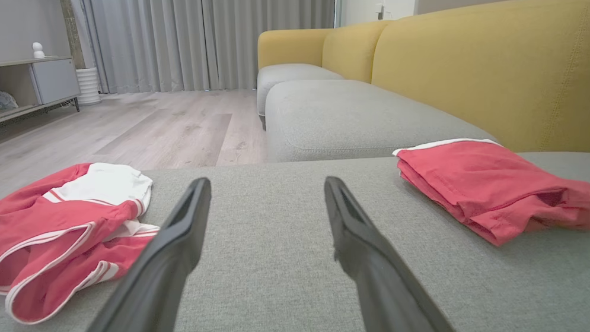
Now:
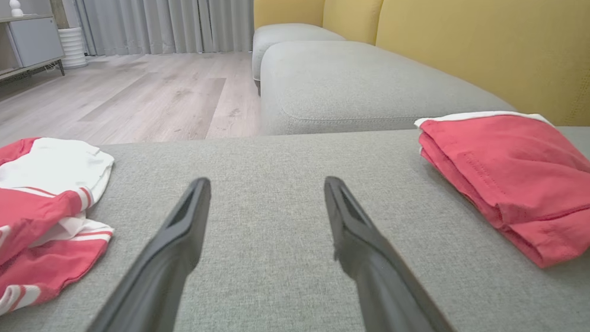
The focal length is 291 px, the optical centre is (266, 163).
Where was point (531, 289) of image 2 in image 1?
[480, 266]
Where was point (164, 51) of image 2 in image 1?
[173, 89]
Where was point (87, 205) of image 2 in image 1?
[140, 213]
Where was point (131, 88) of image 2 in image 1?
[143, 124]
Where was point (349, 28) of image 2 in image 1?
[346, 67]
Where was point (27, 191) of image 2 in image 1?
[93, 202]
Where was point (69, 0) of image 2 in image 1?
[86, 43]
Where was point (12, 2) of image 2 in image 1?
[35, 45]
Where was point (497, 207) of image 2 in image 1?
[458, 205]
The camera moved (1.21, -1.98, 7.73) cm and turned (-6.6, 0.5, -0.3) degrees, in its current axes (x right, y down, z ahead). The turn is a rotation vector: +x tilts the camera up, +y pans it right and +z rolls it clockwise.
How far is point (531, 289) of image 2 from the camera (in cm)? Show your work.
In image 1: (480, 266)
Lens distortion: too large to triangulate
Depth by eye ≈ 18.0 cm
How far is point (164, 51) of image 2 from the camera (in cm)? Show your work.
In image 1: (173, 89)
Lens distortion: small
Without the rotation = (173, 89) rotated by (6.6, -0.5, 0.3) degrees = (167, 51)
Parallax in x = 167 - 164 = 3 px, too small to triangulate
Depth by eye ≈ 341.5 cm
